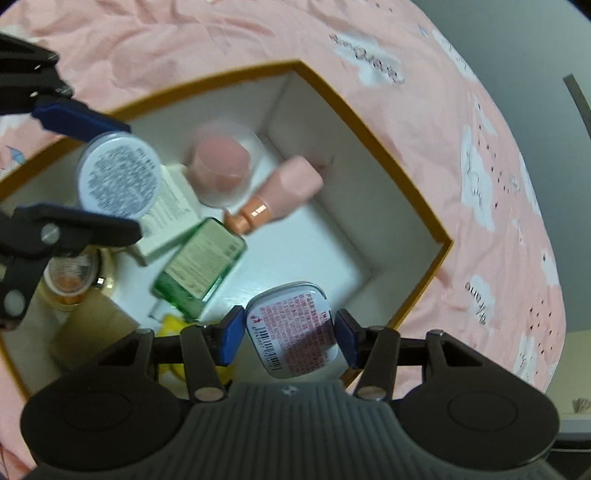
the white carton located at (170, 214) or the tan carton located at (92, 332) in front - The tan carton
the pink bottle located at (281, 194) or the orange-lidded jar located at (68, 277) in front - The orange-lidded jar
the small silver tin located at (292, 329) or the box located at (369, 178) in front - The small silver tin
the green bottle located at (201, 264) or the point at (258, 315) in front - The point at (258, 315)
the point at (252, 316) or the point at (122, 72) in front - The point at (252, 316)
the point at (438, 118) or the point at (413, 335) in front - The point at (413, 335)
